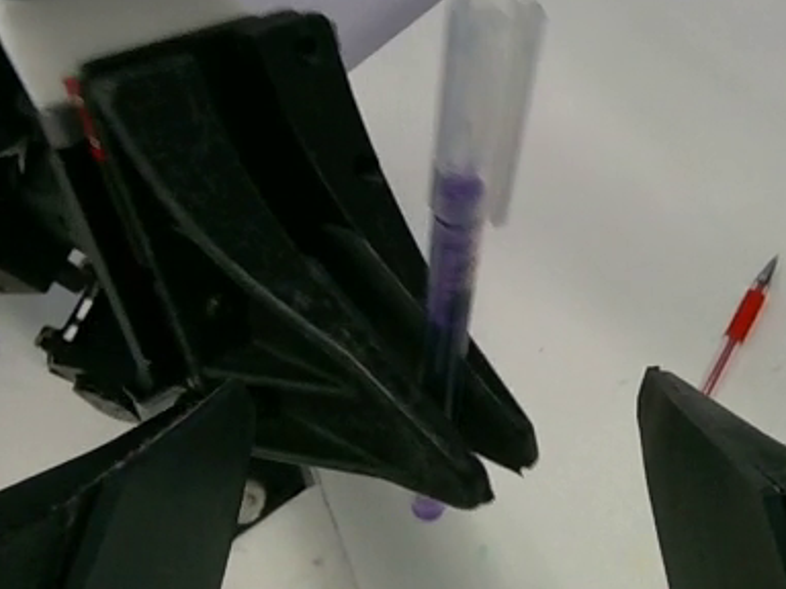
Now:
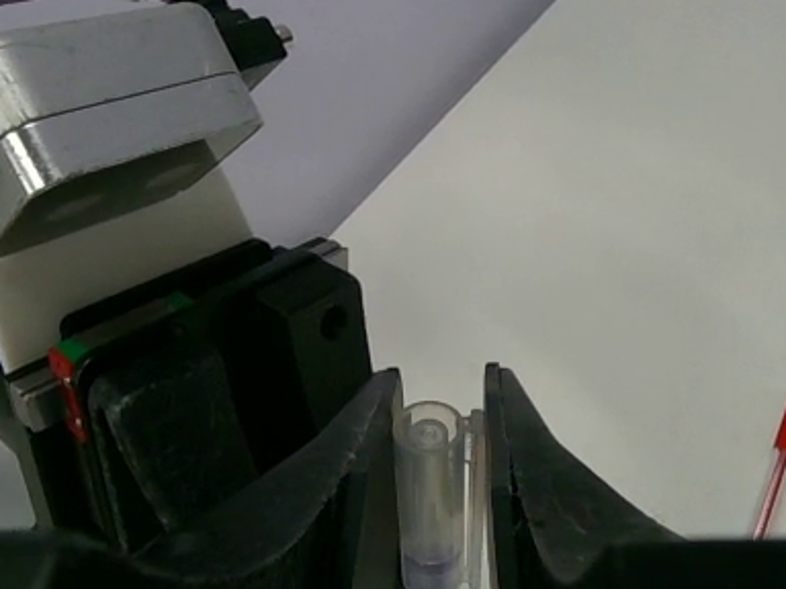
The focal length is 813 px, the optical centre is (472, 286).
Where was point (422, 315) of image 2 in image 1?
hidden
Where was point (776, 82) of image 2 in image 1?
[778, 26]
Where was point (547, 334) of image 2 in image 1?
[542, 214]
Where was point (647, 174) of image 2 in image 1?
[651, 88]
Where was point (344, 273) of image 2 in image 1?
moved
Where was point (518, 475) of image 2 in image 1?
on the gripper
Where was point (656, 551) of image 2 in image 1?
on the gripper
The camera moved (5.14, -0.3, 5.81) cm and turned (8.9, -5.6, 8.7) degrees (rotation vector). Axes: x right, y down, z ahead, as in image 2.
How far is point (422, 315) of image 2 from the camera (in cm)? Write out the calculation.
In image 1: hidden, so can't triangulate
Estimated depth ≈ 52.5 cm
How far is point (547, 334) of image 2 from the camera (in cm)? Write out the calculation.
In image 1: (542, 214)
Lens distortion: small
With the camera's turn undone = (542, 214) rotated by (-8.9, 5.6, -8.7) degrees = (620, 324)
Disparity in x = 620 - 547 = 73 px
Pixels from centre = 620 - 472 = 148 px
Depth = (focal length × move right - pixels from centre × move ahead) / disparity = (813 × 5.14 - 148 × 5.81) / 73 = (4178.82 - 859.88) / 73 = 3318.94 / 73 = 45.5 cm
